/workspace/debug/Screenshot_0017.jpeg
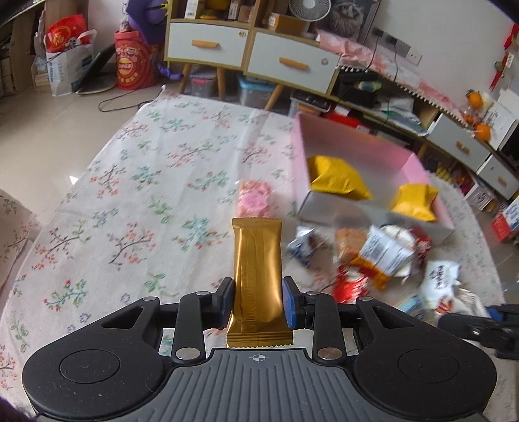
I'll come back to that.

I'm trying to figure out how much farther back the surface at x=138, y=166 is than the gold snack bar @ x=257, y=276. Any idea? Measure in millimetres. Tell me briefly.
Approximately 153 millimetres.
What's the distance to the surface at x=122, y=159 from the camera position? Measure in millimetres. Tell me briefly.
Depth: 287 millimetres.
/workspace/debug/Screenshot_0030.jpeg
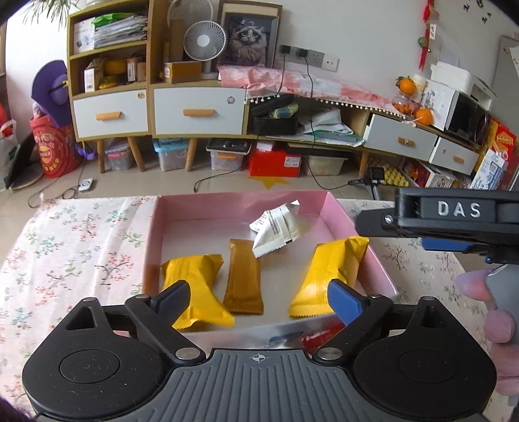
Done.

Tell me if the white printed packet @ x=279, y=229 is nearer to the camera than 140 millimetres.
No
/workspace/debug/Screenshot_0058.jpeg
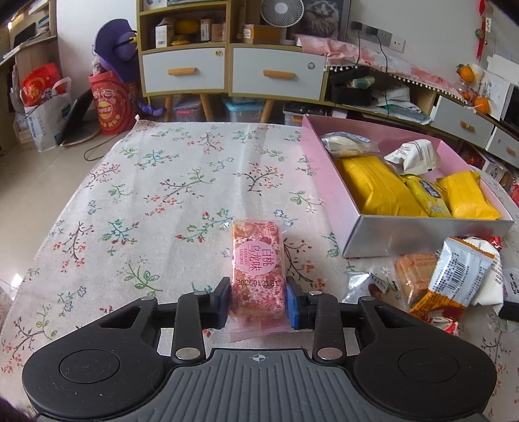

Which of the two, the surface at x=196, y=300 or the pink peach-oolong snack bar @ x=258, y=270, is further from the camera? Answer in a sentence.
The pink peach-oolong snack bar @ x=258, y=270 is further.
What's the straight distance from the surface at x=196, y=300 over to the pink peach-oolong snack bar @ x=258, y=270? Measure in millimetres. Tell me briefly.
Around 52 millimetres.
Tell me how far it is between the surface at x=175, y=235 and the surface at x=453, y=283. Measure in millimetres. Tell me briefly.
Roughly 224 millimetres.
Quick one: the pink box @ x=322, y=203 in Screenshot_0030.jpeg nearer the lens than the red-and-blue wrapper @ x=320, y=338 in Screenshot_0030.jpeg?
No
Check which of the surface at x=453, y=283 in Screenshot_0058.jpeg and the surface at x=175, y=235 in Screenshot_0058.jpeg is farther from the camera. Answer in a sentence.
It's the surface at x=175, y=235 in Screenshot_0058.jpeg.
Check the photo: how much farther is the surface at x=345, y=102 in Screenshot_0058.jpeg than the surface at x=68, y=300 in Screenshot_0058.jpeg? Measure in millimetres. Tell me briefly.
About 740 millimetres further away.
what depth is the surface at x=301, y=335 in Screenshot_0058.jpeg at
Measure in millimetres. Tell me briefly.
Depth: 145 millimetres.
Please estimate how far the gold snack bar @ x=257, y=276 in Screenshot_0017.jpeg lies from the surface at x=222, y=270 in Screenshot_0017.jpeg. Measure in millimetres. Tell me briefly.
Somewhere around 103 millimetres.
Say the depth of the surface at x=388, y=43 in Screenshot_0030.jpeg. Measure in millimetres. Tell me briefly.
Roughly 908 millimetres from the viewpoint.
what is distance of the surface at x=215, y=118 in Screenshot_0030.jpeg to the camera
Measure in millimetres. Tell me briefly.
Somewhere near 888 millimetres.
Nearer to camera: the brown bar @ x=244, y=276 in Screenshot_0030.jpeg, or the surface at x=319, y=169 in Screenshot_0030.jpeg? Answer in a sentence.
The nearer one is the brown bar @ x=244, y=276 in Screenshot_0030.jpeg.
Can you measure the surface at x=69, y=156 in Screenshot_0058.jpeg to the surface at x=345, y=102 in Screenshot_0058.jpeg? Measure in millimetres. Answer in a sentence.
My estimate is 1341 millimetres.
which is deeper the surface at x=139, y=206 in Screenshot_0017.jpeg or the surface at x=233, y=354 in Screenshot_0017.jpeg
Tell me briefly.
Looks like the surface at x=139, y=206 in Screenshot_0017.jpeg.
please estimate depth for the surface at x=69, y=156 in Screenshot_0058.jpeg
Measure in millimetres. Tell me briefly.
Looks like 912 millimetres.
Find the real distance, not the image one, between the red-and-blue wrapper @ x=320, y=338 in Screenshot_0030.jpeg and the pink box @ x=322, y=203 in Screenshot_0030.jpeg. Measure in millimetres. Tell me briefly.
Just about 227 millimetres.
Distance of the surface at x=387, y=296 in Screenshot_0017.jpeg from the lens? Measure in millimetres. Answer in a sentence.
I'd estimate 242 millimetres.
